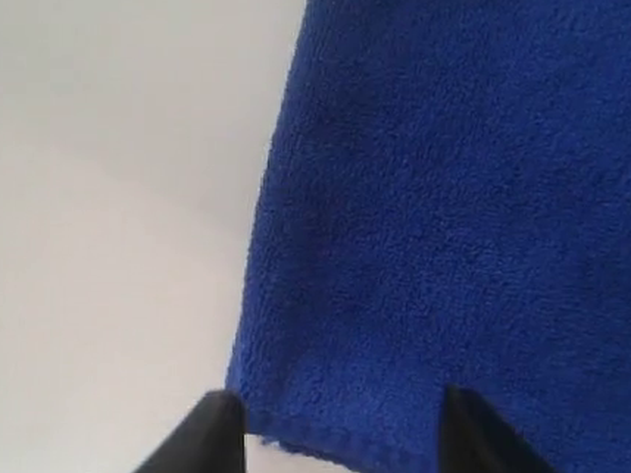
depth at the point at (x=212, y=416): 10 cm
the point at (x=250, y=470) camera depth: 20 cm
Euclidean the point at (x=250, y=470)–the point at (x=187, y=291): 5 cm
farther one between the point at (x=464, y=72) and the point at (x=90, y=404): The point at (x=90, y=404)
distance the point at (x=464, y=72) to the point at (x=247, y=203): 8 cm
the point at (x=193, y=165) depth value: 21 cm
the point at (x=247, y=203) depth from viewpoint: 20 cm
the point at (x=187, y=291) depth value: 21 cm
